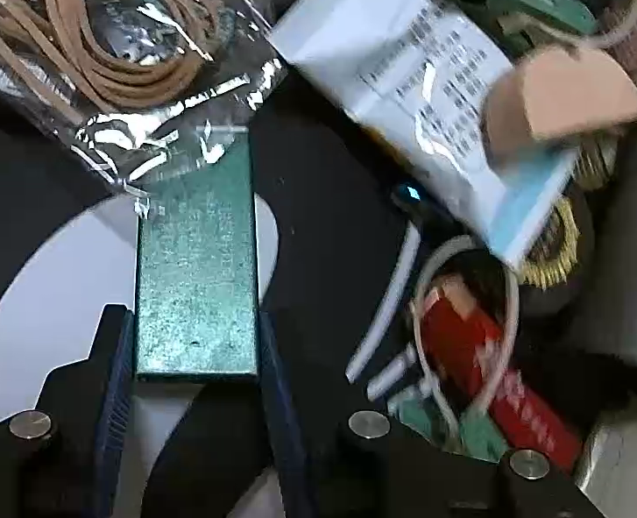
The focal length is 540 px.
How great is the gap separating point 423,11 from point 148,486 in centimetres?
14.7

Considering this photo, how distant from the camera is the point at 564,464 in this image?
15.2 centimetres

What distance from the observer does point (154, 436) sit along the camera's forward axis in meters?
0.132

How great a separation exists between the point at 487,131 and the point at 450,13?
0.036 meters

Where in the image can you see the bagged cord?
[71, 3]

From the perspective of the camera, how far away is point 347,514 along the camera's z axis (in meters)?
0.071

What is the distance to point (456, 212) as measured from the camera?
0.140 m

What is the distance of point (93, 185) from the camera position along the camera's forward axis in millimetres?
134

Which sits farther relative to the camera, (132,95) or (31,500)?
(132,95)

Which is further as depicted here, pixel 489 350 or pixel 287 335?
pixel 489 350

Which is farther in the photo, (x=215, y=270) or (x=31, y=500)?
(x=215, y=270)

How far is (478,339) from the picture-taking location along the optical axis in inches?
5.73

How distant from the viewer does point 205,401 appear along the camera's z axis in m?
0.136

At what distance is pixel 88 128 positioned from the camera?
0.124m

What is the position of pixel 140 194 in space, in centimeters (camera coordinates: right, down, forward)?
(-4.4, -1.6, 12.9)

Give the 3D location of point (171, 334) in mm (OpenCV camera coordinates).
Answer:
(-32, 17, 118)

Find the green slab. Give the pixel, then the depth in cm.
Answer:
[195, 262], 12.5 cm

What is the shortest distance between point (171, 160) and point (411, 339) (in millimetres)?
83

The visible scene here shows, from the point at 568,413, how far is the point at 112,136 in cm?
16.5
